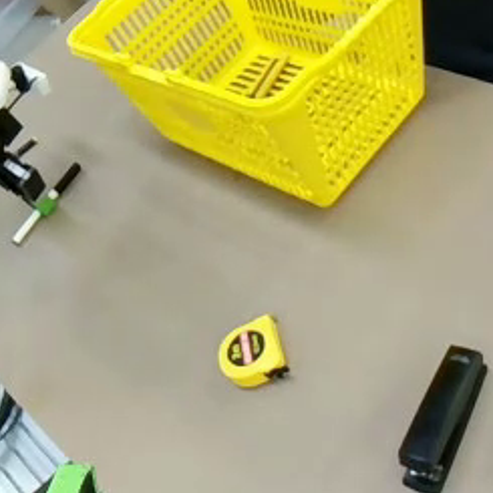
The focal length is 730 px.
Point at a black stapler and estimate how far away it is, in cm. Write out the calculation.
Position in the image: (435, 433)
Edges: (414, 487), (467, 348)
Size in pixels = √((467 − 414)² + (487 − 348)²) = 149 px
Actual size ≈ 11.9 cm
Distance = focal length × actual size / size in pixels = 730 × 11.9 / 149 = 58.3 cm
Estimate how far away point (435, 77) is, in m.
0.829
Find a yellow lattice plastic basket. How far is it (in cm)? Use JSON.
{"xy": [264, 41], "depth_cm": 94.4}
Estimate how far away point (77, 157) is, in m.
0.966
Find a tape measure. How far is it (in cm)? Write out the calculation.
Position in the image: (252, 353)
Edges: (220, 364), (280, 344)
Size in pixels = √((280 − 220)² + (364 − 344)²) = 63 px
Actual size ≈ 5.8 cm
Distance = focal length × actual size / size in pixels = 730 × 5.8 / 63 = 67.2 cm
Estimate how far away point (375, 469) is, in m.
0.580
